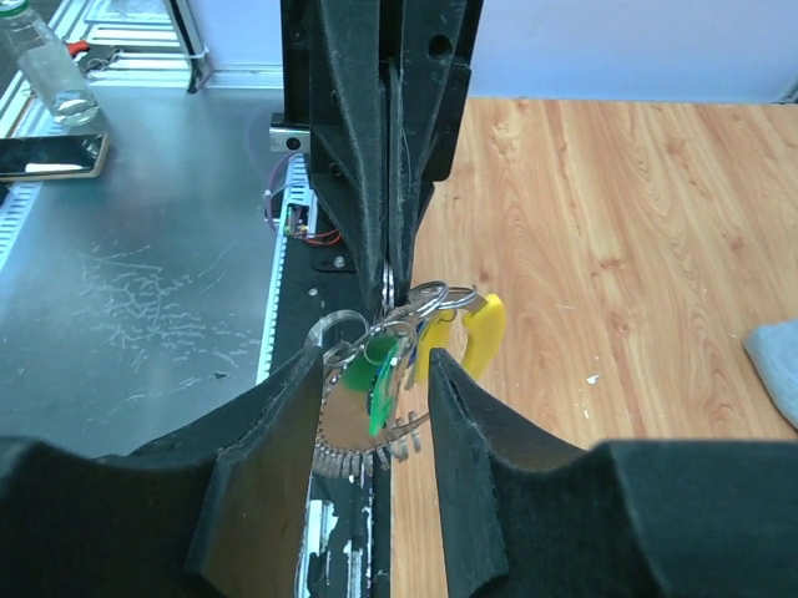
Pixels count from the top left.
### whats the distance to the green key near column 379, row 409 from the gripper fingers
Options: 53 millimetres | 13 millimetres | 26 millimetres | 6 millimetres
26 millimetres

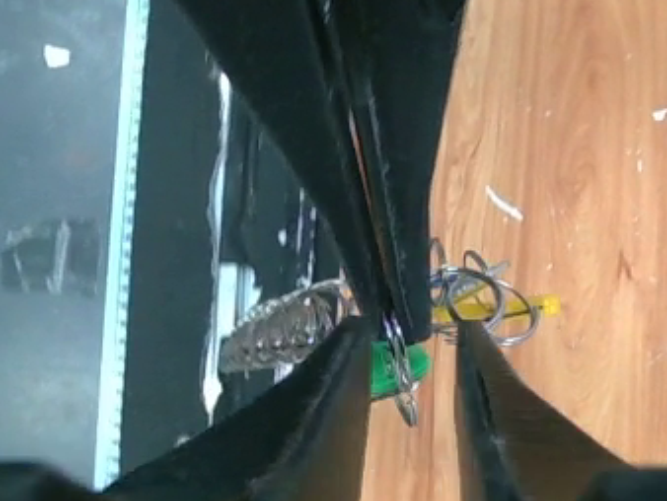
### whats the distance to the green key near column 395, row 359 from the gripper fingers
[millimeters]
17 millimetres

